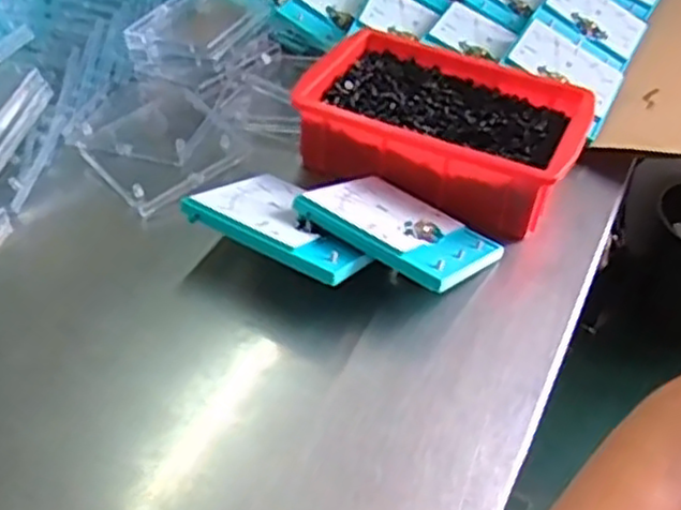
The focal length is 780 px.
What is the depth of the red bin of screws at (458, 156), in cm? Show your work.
Edges: (292, 91), (567, 171)
Real size ~ 22.0 cm
Size in the image = sqrt((567 - 292)**2 + (171 - 91)**2) = 286 px
Depth = focal length * real size / size in the image = 780 * 22.0 / 286 = 60.0 cm
